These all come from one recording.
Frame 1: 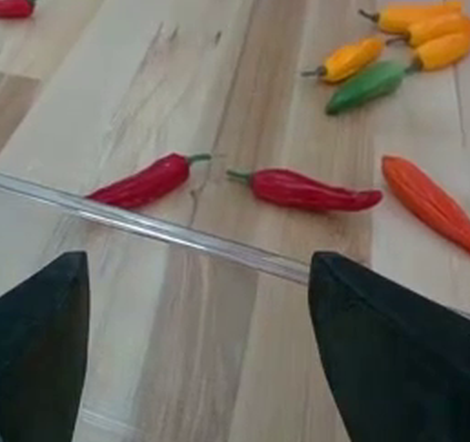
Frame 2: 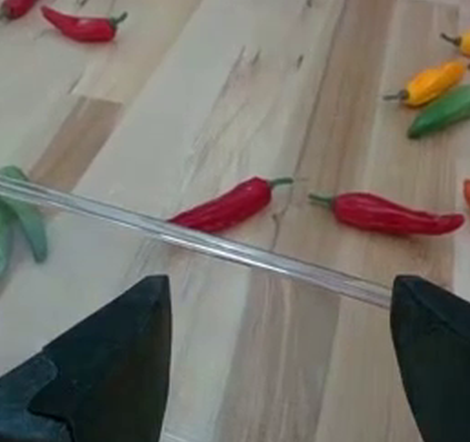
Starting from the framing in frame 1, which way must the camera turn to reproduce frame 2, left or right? Left.
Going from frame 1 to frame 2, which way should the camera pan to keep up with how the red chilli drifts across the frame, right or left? Right.
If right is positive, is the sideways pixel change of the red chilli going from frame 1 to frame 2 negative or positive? Positive.
